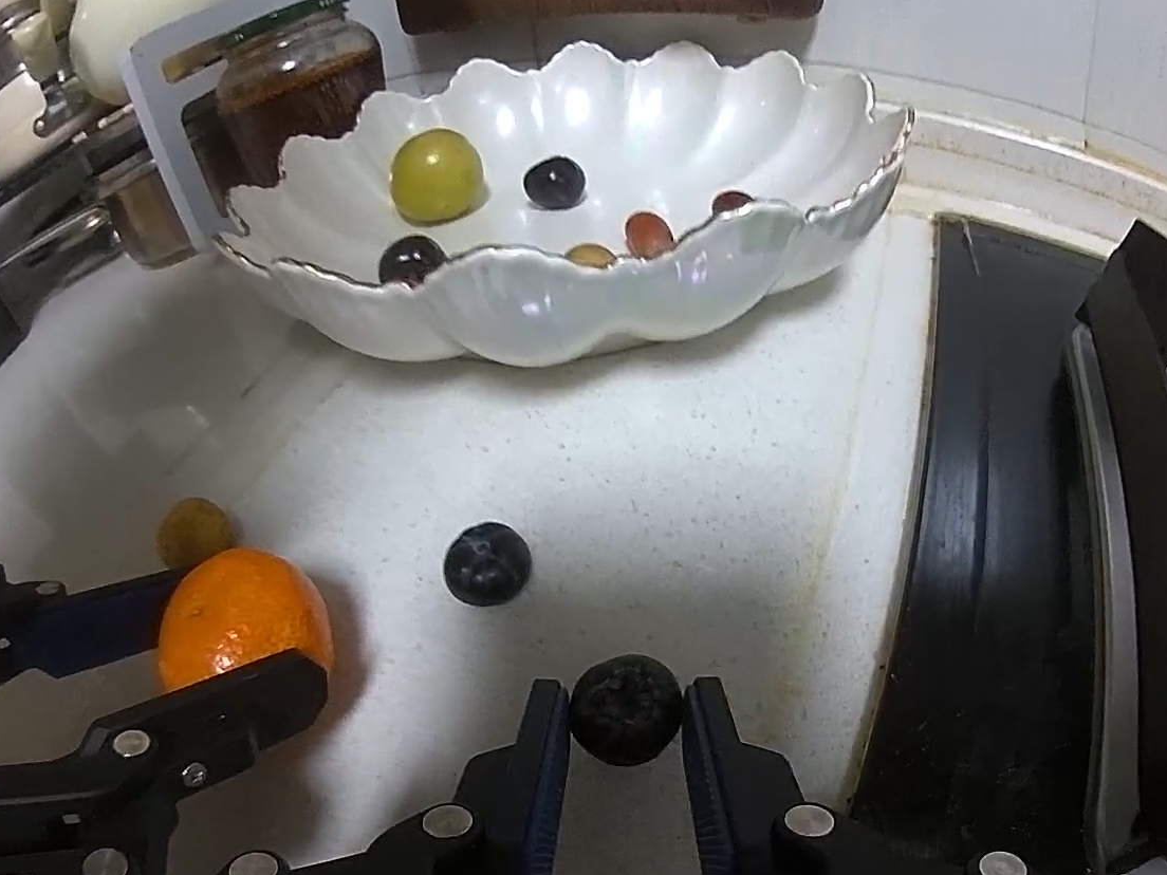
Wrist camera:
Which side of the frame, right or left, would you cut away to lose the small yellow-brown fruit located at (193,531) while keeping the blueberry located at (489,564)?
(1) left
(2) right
(1)

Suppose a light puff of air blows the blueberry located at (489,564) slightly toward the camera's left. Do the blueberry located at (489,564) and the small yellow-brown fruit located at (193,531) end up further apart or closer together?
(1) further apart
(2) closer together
(2)

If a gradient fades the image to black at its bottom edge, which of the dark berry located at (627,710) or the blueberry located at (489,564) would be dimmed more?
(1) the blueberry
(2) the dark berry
(2)

